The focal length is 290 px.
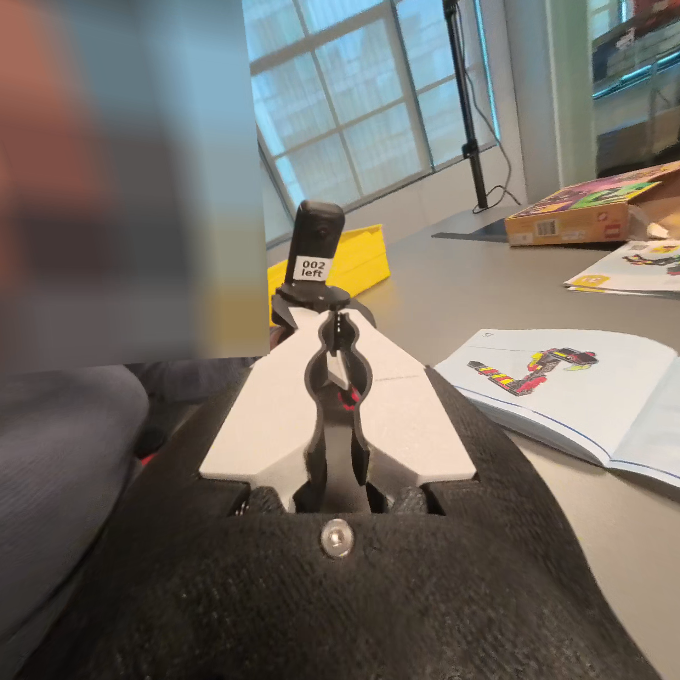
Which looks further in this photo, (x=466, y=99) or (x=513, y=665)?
(x=466, y=99)

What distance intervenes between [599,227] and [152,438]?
621 millimetres

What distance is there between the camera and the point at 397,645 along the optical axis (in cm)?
3.9

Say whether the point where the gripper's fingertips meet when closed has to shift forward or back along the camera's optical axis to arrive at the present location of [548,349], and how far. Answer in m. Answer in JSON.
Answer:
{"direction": "forward", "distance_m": 0.063}

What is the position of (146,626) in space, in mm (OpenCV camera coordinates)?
(-28, 41, 41)

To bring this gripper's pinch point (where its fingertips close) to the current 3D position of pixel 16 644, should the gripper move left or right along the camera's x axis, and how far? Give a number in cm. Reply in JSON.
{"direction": "left", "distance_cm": 22.2}

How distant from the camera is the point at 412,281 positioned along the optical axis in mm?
510

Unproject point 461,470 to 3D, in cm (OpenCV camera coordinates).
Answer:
(2.8, 3.0, 6.5)

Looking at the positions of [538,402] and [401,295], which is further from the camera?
[401,295]

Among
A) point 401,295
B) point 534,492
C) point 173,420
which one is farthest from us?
point 401,295

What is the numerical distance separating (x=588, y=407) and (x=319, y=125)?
3245 mm

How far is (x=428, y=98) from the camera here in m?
2.730

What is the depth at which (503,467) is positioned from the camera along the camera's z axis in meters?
0.065

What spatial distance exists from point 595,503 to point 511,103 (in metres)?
3.900

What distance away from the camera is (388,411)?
8.0cm

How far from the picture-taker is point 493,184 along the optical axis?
9.949ft

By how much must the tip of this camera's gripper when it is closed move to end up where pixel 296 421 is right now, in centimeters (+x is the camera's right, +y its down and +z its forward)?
(-1.1, 3.6, -7.6)

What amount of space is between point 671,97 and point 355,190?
3.085 meters

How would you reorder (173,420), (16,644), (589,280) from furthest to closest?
(173,420) > (589,280) > (16,644)

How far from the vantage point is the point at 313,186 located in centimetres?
283.1

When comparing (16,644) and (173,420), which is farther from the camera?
(173,420)

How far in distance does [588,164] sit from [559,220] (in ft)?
11.512

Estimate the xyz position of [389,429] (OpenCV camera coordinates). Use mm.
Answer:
(13, 23, 75)

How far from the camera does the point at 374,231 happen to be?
569mm

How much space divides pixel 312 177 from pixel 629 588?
10.507 ft

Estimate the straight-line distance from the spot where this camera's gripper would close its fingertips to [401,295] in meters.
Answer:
0.339

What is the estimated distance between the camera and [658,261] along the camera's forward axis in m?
0.267
